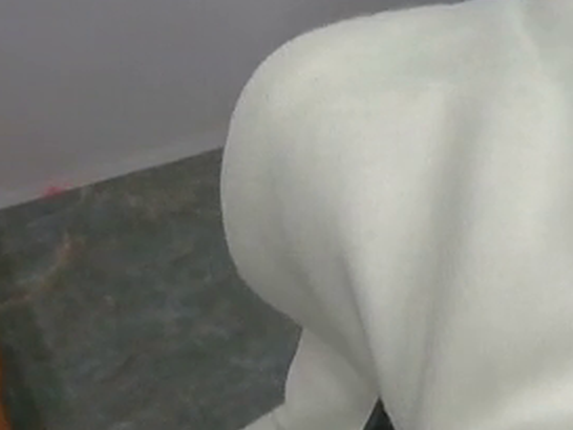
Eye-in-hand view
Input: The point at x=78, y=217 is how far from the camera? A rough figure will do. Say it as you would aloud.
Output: Eighty-five centimetres.
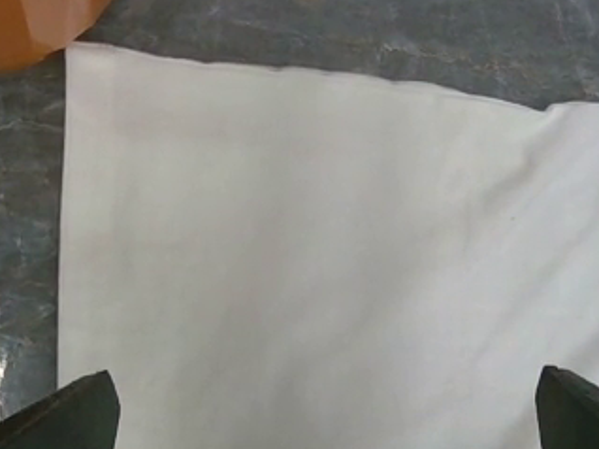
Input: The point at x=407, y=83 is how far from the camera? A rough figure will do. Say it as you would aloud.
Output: Thirty-nine centimetres.
